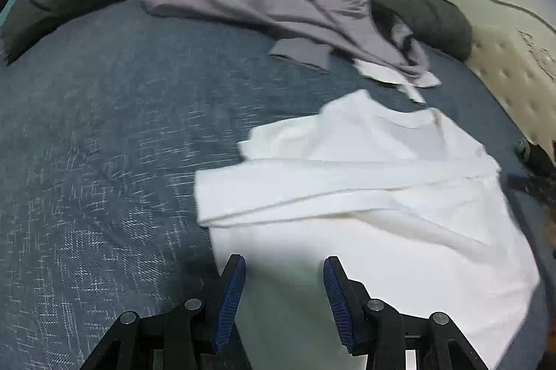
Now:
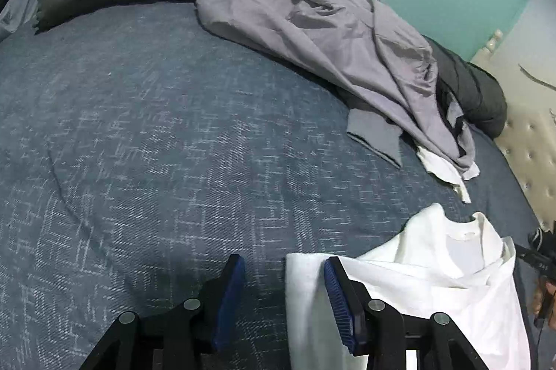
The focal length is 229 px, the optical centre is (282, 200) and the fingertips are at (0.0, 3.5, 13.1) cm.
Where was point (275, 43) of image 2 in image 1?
[206, 7]
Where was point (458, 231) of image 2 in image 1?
[403, 119]
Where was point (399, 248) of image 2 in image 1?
[317, 123]
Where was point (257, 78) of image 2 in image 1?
[192, 37]
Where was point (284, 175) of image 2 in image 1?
[208, 87]
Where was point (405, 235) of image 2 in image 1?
[324, 114]
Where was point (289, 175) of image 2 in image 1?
[212, 86]
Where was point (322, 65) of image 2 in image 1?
[247, 13]
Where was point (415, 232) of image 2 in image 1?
[336, 112]
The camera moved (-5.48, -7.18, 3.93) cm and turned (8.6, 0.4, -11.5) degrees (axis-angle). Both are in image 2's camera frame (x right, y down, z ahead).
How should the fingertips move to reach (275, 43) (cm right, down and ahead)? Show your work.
Same point in image 1: (206, 7)
Lens distortion: too large to triangulate
Depth ≈ 24.8 cm
Right of the camera ≈ -0.9 cm
Down from the camera ≈ -20.6 cm
From the fingertips = (right, down, depth) - fingertips = (-0.9, -20.6, 24.8) - (0.0, 3.5, 13.1) = (-0.9, -24.1, 11.7) cm
Would closing now pinch that exact spot? no
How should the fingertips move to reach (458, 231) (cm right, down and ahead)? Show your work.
Same point in image 1: (403, 119)
Lens distortion: too large to triangulate
Depth ≈ 21.7 cm
Right of the camera ≈ 21.6 cm
Down from the camera ≈ 3.8 cm
From the fingertips = (right, down, depth) - fingertips = (21.6, 3.8, 21.7) - (0.0, 3.5, 13.1) = (21.6, 0.3, 8.6) cm
Would closing now pinch that exact spot? no
